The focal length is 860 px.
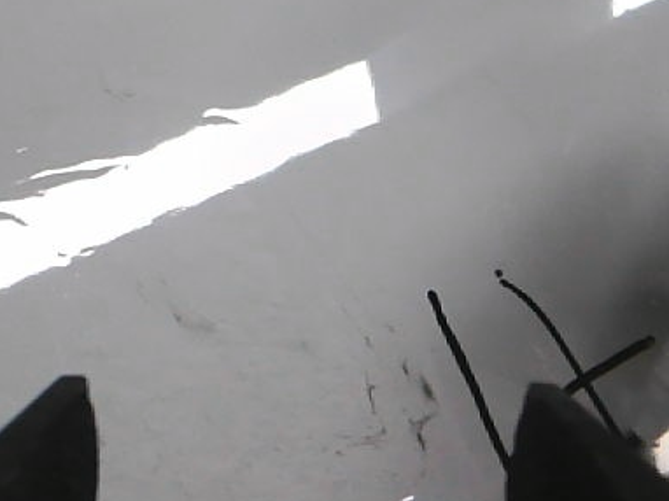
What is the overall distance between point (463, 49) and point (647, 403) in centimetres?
12.2

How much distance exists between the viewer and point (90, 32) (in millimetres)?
250

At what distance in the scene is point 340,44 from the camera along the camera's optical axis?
0.890ft

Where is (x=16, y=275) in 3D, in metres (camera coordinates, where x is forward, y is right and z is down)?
(0.217, -0.080, 0.006)

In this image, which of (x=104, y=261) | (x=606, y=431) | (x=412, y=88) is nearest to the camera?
(x=606, y=431)

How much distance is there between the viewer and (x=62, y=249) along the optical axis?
222 mm

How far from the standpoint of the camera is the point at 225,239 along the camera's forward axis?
0.235 meters

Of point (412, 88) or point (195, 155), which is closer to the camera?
point (195, 155)

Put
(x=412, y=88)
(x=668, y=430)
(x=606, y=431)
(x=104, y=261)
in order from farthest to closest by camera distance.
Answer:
(x=412, y=88)
(x=668, y=430)
(x=104, y=261)
(x=606, y=431)

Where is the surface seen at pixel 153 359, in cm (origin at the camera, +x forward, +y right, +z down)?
(21.7, -4.5, 2.7)

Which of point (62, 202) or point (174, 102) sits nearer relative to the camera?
point (62, 202)

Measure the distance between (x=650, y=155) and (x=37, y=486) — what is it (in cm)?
24.2

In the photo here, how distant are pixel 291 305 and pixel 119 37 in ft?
0.315

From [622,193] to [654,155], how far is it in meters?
0.021

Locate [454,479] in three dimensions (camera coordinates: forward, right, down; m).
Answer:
(0.226, 0.030, 0.058)

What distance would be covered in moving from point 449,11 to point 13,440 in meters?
0.232

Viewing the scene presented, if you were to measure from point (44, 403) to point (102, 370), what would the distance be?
114 mm

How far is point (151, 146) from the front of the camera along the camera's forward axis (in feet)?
0.789

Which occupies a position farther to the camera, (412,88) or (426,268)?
(412,88)

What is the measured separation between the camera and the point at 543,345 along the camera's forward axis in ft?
0.811

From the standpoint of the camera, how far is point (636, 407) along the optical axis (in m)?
0.247

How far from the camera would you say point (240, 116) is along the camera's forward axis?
252mm

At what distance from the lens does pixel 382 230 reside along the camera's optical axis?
249mm
